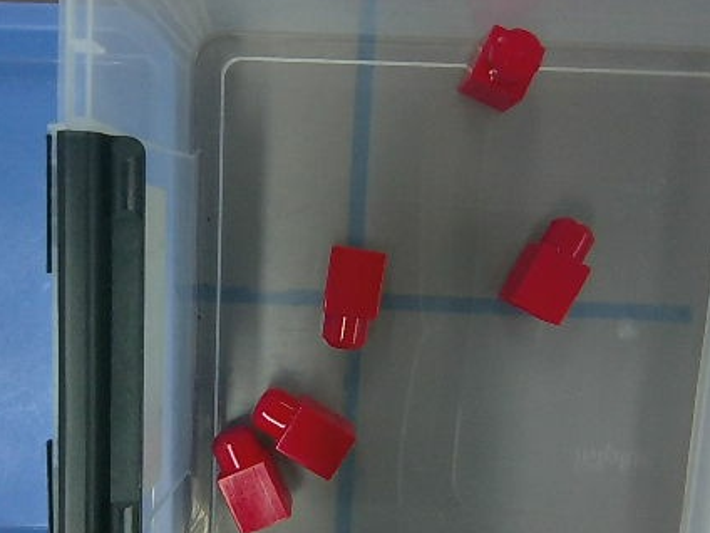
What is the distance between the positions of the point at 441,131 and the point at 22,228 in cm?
25.6

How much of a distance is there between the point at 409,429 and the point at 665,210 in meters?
0.201

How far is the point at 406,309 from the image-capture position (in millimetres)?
474

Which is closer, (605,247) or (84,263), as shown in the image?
(84,263)

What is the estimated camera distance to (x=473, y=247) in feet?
1.559

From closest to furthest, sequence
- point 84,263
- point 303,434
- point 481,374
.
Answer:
point 84,263, point 303,434, point 481,374

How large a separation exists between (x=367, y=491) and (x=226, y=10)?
294 millimetres

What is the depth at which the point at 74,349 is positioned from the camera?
0.286m

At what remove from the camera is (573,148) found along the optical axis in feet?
1.563

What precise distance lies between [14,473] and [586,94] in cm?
41.5

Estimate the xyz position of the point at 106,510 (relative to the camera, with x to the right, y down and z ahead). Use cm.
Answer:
(-9.8, 9.6, 29.5)

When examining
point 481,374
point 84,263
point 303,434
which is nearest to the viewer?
point 84,263

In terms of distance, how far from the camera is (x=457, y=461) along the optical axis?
0.481 metres

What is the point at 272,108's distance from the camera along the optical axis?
0.462 meters

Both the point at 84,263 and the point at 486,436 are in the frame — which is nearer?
the point at 84,263

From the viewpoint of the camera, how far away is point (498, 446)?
1.582ft

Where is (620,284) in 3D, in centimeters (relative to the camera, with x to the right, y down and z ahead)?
(15.9, 1.1, 48.3)

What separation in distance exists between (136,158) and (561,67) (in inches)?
10.99

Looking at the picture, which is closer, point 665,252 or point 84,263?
point 84,263

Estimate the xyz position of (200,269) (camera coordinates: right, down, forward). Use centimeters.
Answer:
(-9.3, 0.1, 46.4)

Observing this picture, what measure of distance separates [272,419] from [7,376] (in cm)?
16.7

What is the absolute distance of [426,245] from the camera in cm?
47.3

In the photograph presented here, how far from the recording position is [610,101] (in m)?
0.476
